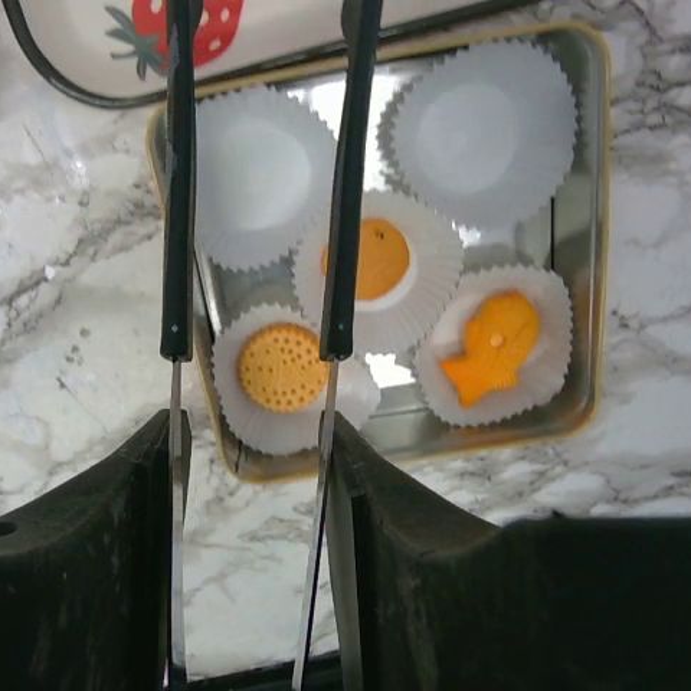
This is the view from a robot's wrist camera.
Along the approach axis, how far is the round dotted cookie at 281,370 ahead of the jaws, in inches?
4.1 inches

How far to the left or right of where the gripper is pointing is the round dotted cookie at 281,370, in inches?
right by 0.3 inches

